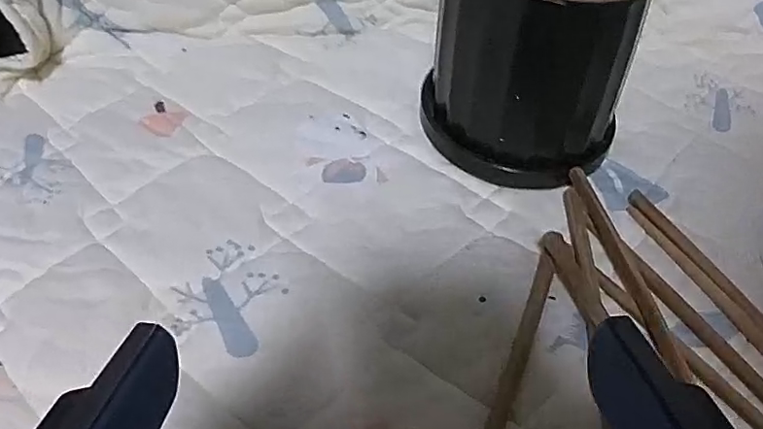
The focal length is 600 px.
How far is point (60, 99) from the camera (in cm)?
34.9
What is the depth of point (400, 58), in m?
0.380
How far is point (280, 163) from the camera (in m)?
0.314
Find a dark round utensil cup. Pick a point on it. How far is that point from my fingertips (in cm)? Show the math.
Where the fingertips would meet: pixel (379, 318), depth ≈ 13.1 cm
Dark round utensil cup: pixel (544, 6), depth ≈ 23.6 cm
Forward = object depth − fingertip depth = 23.6 − 13.1 = 10.5 cm
Right of the fingertips ≈ 6.8 cm
Down from the fingertips ≈ -9.9 cm
Total distance = √(forward² + right² + down²) = √(10.5² + 6.8² + (-9.9)²) = 16.0 cm
